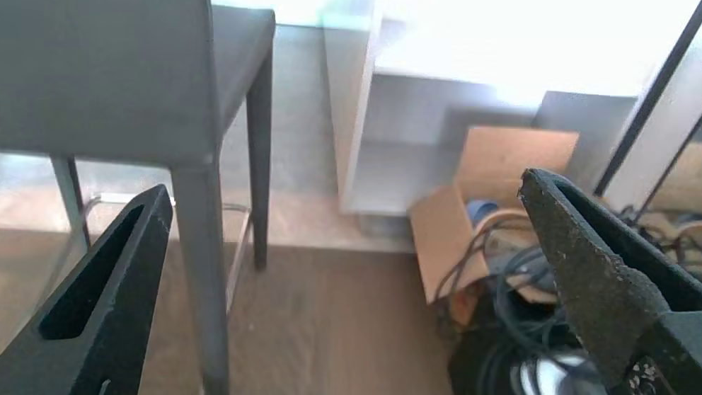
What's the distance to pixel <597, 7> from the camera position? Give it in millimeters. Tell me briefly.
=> The depth is 1082 mm.
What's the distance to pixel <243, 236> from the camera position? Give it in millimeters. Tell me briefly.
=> The depth is 1081 mm.
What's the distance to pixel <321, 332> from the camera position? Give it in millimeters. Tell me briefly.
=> The depth is 905 mm.
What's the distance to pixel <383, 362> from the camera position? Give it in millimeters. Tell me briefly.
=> The depth is 869 mm.
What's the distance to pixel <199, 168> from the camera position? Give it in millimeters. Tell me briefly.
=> The depth is 398 mm.
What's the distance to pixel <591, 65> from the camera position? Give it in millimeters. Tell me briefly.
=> The depth is 1001 mm.
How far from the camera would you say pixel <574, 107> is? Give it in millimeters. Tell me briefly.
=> The depth is 1139 mm.
